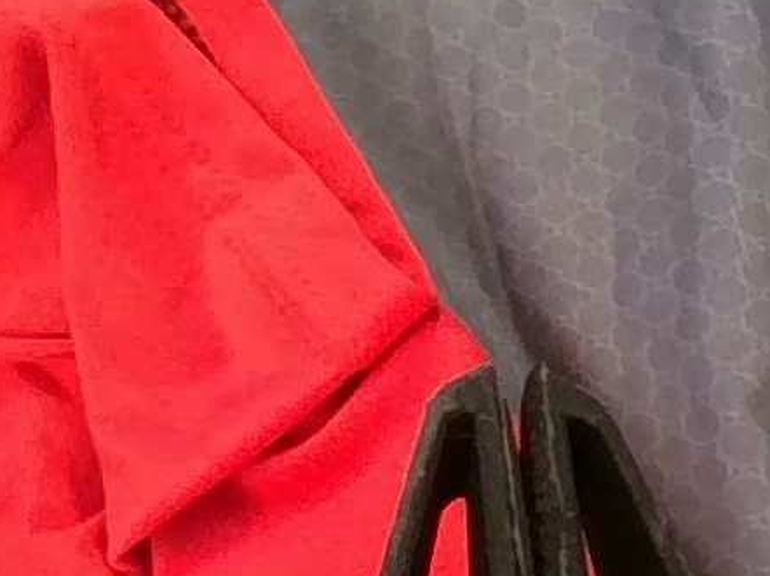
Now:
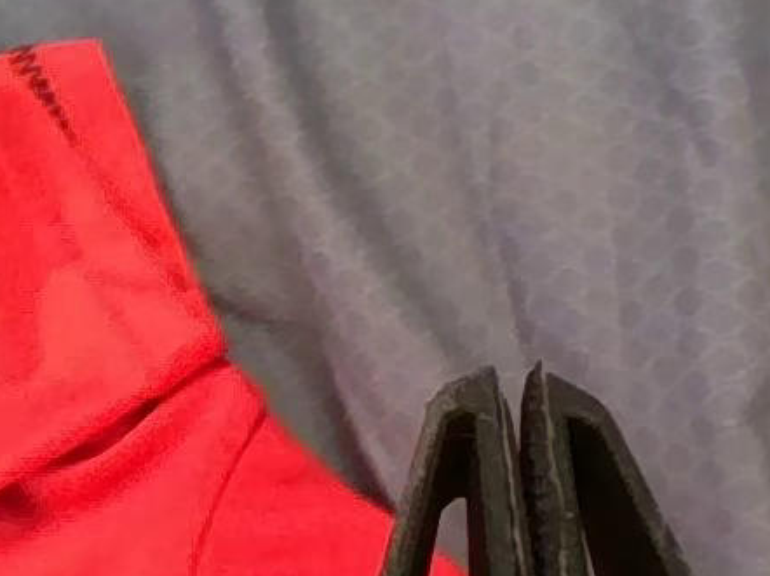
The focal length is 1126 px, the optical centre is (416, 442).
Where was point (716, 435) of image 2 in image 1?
[722, 423]
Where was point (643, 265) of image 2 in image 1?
[642, 230]
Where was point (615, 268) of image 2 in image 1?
[610, 234]
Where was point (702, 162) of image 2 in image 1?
[708, 114]
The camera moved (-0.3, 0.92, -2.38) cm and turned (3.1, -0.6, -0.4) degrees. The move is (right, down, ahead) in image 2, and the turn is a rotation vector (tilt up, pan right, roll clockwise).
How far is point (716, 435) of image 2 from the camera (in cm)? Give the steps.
In image 1: (722, 423)
Lens distortion: small
Corrected for the turn = (722, 423) rotated by (-3.1, 0.6, 0.4) degrees = (735, 486)
Disparity in y = 486 - 435 = 51 px
Pixels from centre = 486 - 442 = 44 px
Depth = (focal length * move down - pixels from centre * move ahead) / disparity = (1126 * 0.92 - 44 * (-2.38)) / 51 = (1035.92 - (-104.72)) / 51 = 1140.64 / 51 = 22.4 cm
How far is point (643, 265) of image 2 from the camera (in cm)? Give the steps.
In image 1: (642, 230)
Lens distortion: small
Corrected for the turn = (642, 230) rotated by (-3.1, 0.6, 0.4) degrees = (654, 294)
Disparity in y = 294 - 265 = 29 px
Pixels from centre = 294 - 442 = -148 px
Depth = (focal length * move down - pixels from centre * move ahead) / disparity = (1126 * 0.92 - (-148) * (-2.38)) / 29 = (1035.92 - 352.24) / 29 = 683.68 / 29 = 23.6 cm
